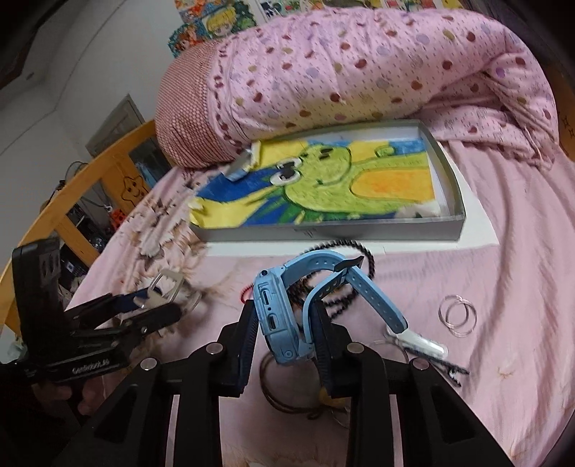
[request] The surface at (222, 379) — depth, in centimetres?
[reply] 6.4 centimetres
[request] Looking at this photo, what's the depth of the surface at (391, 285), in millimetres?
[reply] 177 millimetres
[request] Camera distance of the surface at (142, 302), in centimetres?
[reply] 18.4 centimetres
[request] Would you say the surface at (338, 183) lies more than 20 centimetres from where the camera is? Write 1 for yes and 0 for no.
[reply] 1
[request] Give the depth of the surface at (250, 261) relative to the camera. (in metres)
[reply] 0.258 metres
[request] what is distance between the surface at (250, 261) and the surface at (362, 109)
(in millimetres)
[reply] 301 millimetres
